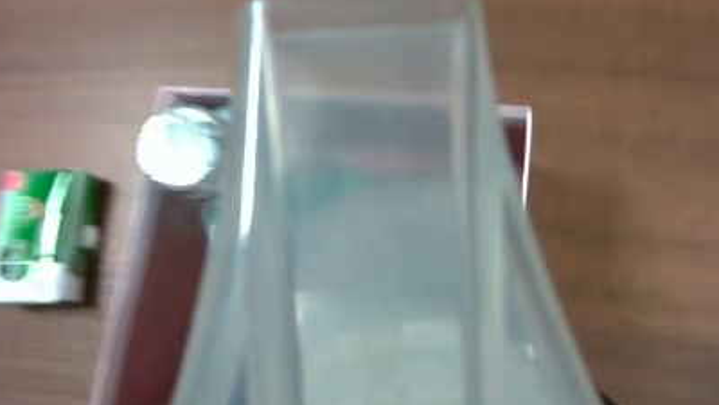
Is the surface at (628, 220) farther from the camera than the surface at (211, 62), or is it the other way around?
the surface at (211, 62)
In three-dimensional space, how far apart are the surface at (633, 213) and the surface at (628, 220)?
0.5 cm
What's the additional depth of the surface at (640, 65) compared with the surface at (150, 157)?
12.8 cm
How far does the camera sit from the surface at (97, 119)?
44.1 cm
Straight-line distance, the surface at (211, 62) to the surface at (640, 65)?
29.2 cm
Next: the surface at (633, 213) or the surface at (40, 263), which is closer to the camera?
the surface at (633, 213)
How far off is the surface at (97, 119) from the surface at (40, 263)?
11.0 cm
